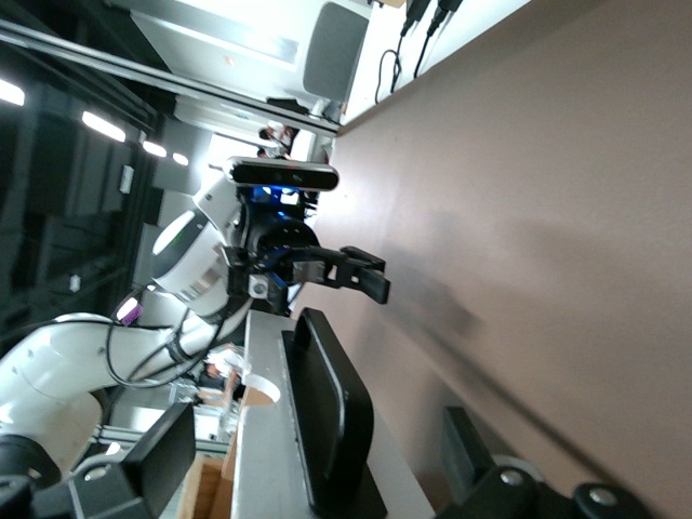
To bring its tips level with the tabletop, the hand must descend 15.5 centimetres.
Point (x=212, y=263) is 22.8 centimetres above the tabletop.
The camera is 19.8 centimetres above the tabletop.
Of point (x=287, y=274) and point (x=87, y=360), point (x=87, y=360) is higher.
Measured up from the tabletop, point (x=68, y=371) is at 37.7 centimetres.
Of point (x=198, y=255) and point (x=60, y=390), point (x=198, y=255) is lower.
